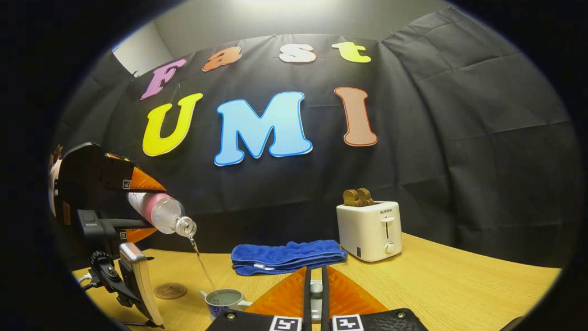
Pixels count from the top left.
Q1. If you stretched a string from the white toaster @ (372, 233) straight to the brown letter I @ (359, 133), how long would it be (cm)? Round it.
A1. 49

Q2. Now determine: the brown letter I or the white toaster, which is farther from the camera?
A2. brown letter I

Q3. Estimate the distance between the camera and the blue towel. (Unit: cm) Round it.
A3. 45

